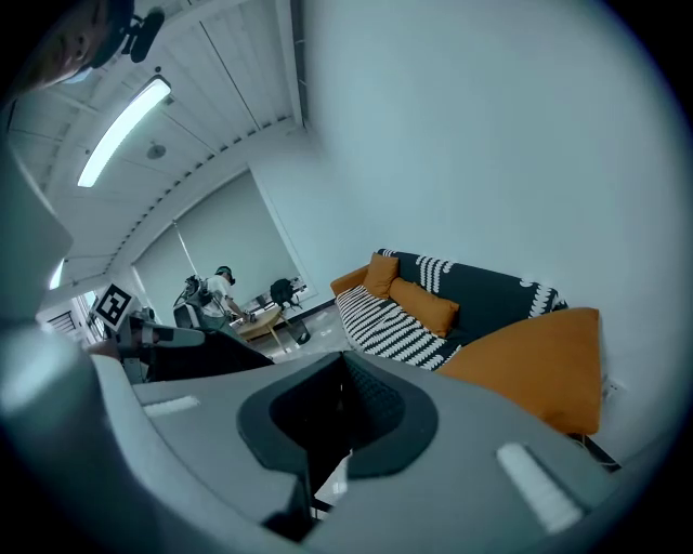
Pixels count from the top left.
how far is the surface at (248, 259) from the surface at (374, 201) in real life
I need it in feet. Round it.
7
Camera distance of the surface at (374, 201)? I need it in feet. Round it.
4
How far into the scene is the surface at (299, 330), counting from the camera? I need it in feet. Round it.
6
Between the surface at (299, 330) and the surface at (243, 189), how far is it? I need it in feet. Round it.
7
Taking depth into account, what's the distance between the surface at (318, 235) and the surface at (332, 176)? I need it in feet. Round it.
3
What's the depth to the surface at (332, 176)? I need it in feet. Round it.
7
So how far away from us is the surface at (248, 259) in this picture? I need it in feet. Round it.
8
